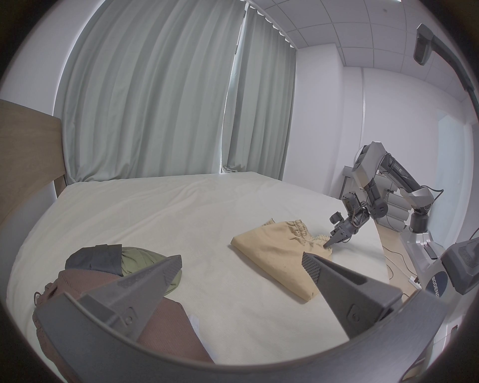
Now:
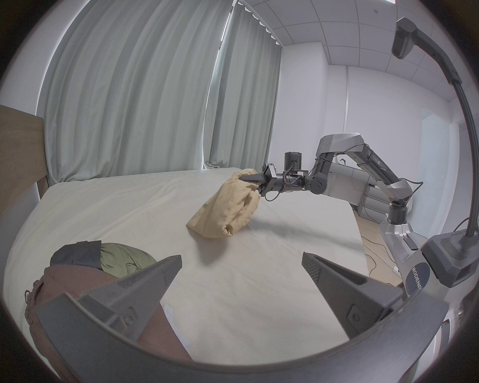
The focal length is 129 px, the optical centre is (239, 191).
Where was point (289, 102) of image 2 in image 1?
[306, 106]
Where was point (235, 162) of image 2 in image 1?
[252, 166]
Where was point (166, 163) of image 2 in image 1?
[185, 166]
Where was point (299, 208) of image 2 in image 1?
[320, 215]
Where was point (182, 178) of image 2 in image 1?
[202, 181]
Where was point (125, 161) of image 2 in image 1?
[144, 164]
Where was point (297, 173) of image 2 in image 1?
moved
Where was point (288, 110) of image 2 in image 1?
[305, 114]
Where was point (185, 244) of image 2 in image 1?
[209, 251]
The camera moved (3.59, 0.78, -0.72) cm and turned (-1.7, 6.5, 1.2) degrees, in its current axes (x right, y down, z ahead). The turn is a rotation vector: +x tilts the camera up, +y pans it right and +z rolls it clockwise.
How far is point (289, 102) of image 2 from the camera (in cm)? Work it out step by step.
Same point in image 1: (306, 106)
Lens distortion: too large to triangulate
Estimated depth ~ 189.3 cm
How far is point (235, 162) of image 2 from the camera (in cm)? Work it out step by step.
Same point in image 1: (252, 166)
Lens distortion: small
Without the rotation = (252, 166) rotated by (1.7, -6.5, -1.2) degrees = (237, 162)
Parallax in x = 237 - 235 = 2 px, too small to triangulate
Estimated depth ~ 185.2 cm
